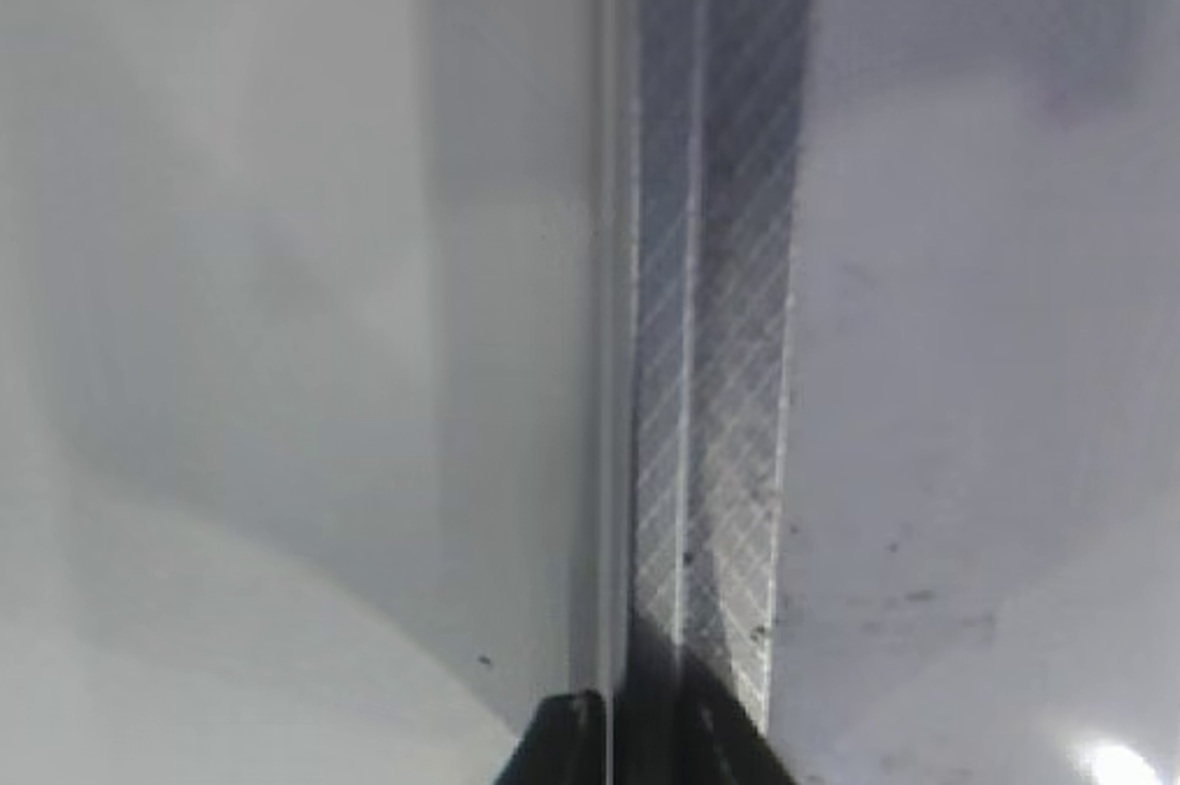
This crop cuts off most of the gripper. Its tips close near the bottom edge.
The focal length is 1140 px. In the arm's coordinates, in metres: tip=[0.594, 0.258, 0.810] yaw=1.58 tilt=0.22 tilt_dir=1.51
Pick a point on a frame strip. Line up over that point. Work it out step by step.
Frame strip: pixel (718, 307)
Where the gripper would land: (640, 775)
Error right in the image ≈ 0.007 m
Error up in the image ≈ 0.049 m
Image right, in the arm's axes = (cos(yaw), sin(yaw)) = (cos(1.58), sin(1.58)) = (-0.009, 1.000)
Image up, in the arm's axes = (-sin(yaw), cos(yaw)) = (-1.000, -0.009)
Move = error right × image right + error up × image up = 0.007 × (-0.009, 1.000) + 0.049 × (-1.000, -0.009) = (-0.049, 0.007) m
New position = tip + move = (0.594, 0.258) + (-0.049, 0.007) = (0.545, 0.265) m
Distance to move = √((-0.049)² + 0.007²) = 0.049 m
Lined up before the move (within 0.02 m)? 0.049 ≥ 0.02, so no
